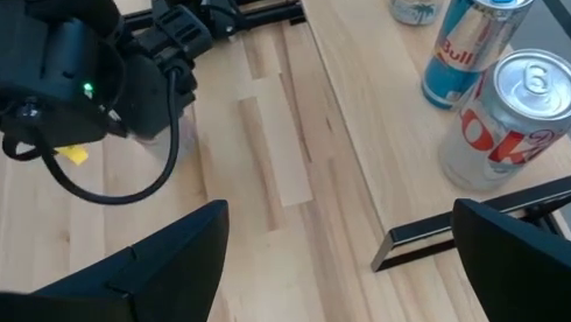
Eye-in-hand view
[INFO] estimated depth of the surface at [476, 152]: 27.2 cm.
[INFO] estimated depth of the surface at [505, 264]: 8.0 cm.
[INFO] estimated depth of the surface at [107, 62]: 26.5 cm.
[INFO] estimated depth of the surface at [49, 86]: 21.0 cm.
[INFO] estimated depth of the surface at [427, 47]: 39.3 cm.
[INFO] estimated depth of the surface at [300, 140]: 52.8 cm.
